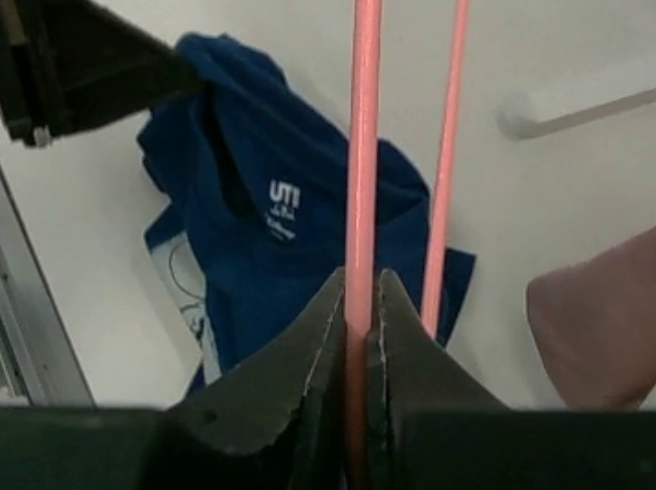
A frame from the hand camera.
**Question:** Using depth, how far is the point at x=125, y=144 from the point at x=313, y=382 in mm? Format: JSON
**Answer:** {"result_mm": 565}

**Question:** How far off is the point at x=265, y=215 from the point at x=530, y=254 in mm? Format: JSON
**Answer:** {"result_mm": 191}

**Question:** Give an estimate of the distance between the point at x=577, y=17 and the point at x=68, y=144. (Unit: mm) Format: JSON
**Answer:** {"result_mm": 442}

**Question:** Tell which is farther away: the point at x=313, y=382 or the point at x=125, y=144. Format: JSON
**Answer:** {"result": "point at x=125, y=144"}

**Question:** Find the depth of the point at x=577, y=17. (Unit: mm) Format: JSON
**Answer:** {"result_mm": 566}

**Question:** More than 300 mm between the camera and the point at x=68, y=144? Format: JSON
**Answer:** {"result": true}

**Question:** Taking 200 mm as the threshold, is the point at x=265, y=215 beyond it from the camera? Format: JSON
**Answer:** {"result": true}

